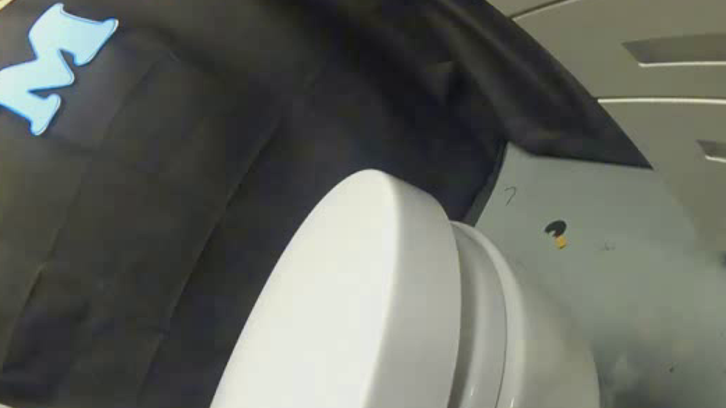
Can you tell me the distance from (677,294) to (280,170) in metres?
0.912

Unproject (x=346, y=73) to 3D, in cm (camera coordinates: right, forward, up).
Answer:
(-5.6, 115.7, 40.6)

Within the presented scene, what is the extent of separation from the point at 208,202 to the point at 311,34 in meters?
0.558

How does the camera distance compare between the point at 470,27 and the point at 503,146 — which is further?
the point at 503,146

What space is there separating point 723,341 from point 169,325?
1.142 m

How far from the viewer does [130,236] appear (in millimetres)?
975

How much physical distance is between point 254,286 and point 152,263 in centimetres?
26.9

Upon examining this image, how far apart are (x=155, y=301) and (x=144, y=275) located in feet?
0.260

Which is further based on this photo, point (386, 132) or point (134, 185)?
point (386, 132)

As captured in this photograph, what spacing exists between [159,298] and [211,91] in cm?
58.3

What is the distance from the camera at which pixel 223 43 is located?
103.5 centimetres

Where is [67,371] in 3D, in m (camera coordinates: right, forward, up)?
(-0.787, 0.891, -0.408)

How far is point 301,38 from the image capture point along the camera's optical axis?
3.628 ft

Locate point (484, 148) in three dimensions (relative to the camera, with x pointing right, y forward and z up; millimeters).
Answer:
(356, 1330, 205)

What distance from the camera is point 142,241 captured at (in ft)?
3.237

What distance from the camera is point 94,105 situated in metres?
0.932

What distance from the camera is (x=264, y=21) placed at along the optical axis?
106.3cm

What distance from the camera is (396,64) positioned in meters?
1.196

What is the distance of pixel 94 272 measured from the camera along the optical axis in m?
0.939

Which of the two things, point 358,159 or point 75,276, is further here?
point 358,159

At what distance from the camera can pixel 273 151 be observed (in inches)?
43.31
